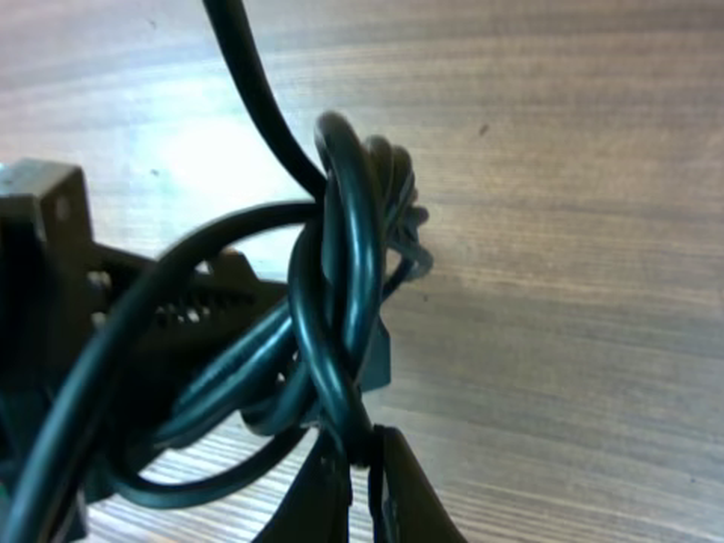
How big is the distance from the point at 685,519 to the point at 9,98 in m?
0.585

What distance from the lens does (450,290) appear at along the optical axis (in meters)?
0.303

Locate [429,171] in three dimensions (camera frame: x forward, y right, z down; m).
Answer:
(0.305, 0.042, -0.062)

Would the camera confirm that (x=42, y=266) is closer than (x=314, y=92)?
Yes

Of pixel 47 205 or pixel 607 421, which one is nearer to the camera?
pixel 47 205

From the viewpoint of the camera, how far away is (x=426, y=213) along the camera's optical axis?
303 millimetres

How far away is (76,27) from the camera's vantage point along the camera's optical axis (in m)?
0.397

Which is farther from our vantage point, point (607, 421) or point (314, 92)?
point (314, 92)

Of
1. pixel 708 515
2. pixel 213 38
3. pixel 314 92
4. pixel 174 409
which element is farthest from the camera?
pixel 213 38

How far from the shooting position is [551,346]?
0.932ft

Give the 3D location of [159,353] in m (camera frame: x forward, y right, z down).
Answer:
(0.136, -0.056, 0.023)

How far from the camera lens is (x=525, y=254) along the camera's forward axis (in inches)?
11.31

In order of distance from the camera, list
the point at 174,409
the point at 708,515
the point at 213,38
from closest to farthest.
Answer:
the point at 174,409
the point at 708,515
the point at 213,38

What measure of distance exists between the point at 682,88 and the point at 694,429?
0.604ft

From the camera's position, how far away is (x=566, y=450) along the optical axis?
0.929ft

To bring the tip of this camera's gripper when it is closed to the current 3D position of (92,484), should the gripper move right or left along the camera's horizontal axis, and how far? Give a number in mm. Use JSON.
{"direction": "left", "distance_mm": 75}

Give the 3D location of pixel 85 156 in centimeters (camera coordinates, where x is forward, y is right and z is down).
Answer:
(39.7, -22.5, -9.4)

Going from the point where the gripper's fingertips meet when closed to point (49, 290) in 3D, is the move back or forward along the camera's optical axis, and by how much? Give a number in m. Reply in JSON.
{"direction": "forward", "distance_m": 0.043}

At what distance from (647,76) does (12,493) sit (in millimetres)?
324

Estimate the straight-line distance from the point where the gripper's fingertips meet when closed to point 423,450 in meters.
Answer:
0.234

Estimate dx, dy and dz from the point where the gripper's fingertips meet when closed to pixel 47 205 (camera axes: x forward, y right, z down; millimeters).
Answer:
(53, -96, -55)

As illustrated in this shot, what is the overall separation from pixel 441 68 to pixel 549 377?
198 mm

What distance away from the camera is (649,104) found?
0.864 ft

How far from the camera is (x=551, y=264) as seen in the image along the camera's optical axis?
283mm

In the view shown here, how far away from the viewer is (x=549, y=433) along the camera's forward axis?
0.938 ft

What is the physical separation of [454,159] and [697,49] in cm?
13.8
